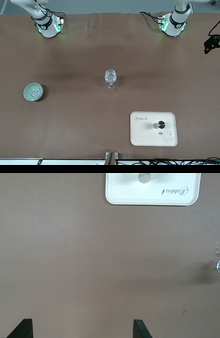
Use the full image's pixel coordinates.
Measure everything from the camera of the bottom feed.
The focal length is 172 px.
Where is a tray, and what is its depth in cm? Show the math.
Location: (127, 188)
Endpoints: (105, 181), (200, 181)
Apparent size = 200 - 105 = 95 px
Real size ≈ 31.3 cm
Distance from the camera = focal length · real size / apparent size = 172 · 31.3 / 95 = 56.7 cm
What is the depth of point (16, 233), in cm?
62.0
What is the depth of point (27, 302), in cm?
66.2
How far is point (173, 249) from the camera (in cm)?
60.5
